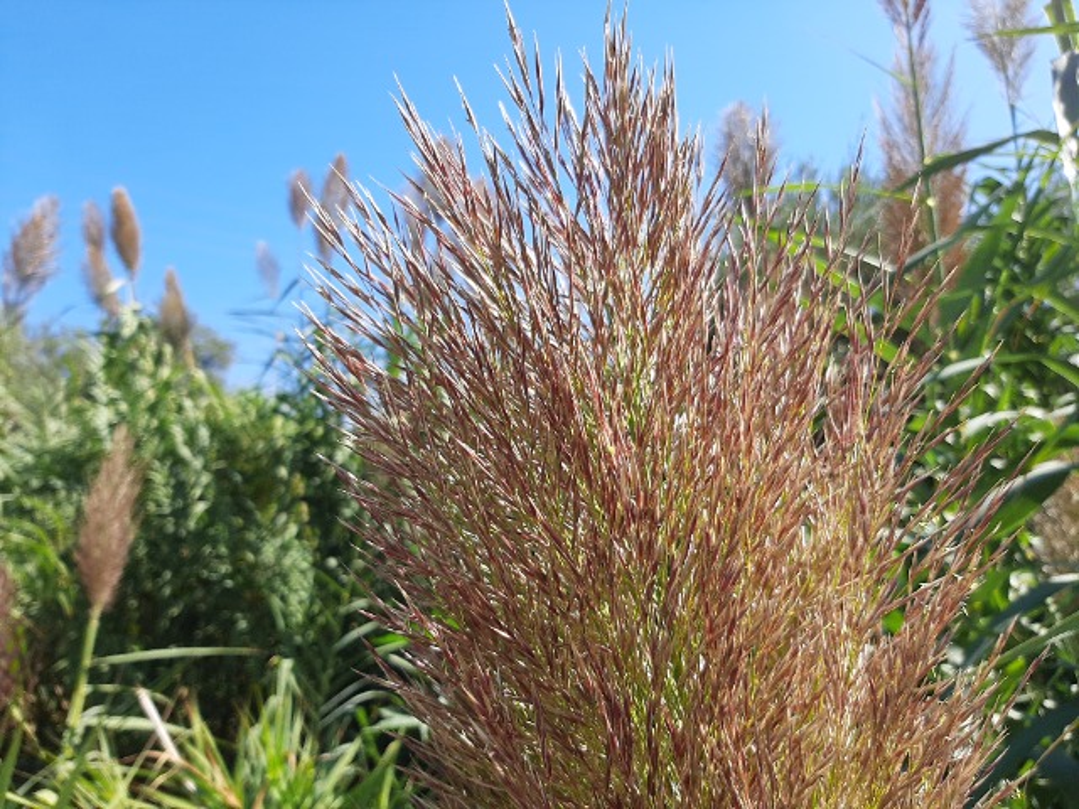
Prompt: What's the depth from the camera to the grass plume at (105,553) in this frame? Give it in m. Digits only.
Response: 3.30

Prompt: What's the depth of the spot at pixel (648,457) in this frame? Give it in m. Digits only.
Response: 1.83

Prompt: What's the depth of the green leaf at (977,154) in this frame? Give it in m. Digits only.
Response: 2.60

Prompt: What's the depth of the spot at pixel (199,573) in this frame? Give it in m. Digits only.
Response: 4.28

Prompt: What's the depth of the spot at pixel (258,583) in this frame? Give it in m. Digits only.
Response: 4.17

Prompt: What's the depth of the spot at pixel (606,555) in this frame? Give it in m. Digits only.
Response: 1.81

